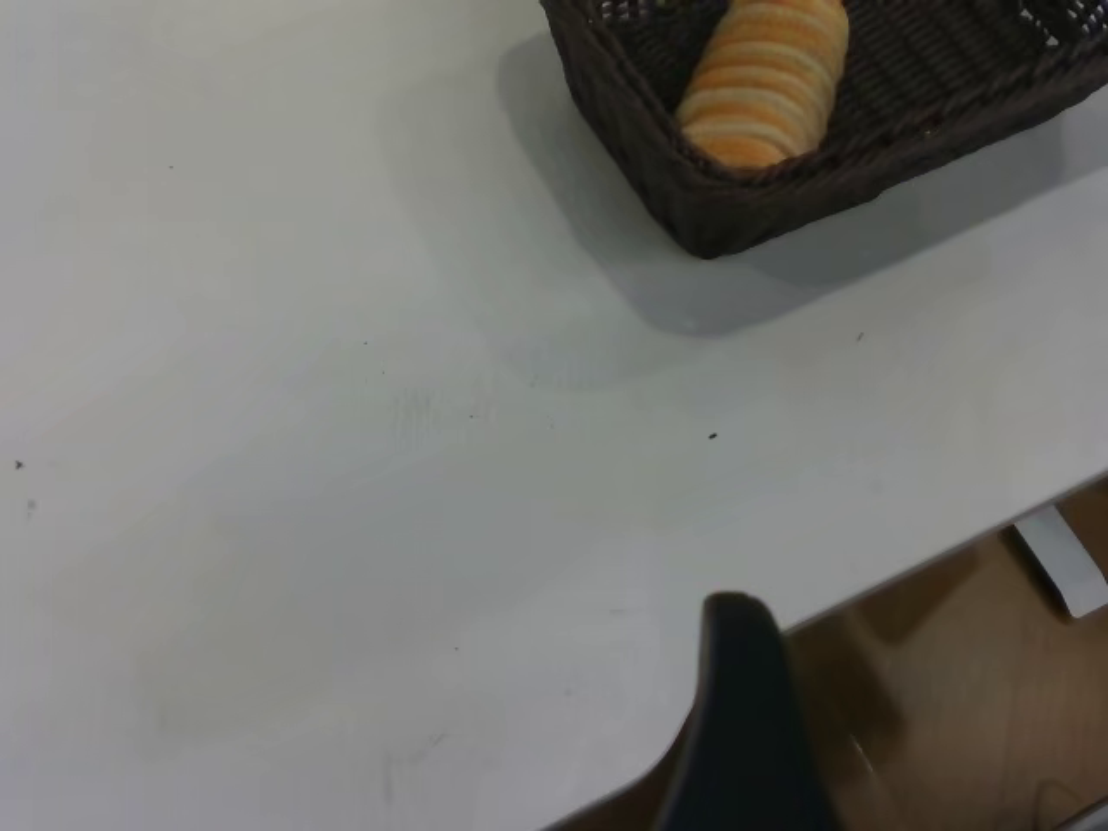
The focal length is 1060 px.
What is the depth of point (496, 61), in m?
0.560
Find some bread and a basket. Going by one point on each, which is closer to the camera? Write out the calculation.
Bread: at (759, 96), depth ≈ 45.8 cm
Basket: at (947, 77), depth ≈ 54.7 cm
Depths: 45.8 < 54.7
Answer: bread
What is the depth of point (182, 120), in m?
0.541
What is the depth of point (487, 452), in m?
0.464
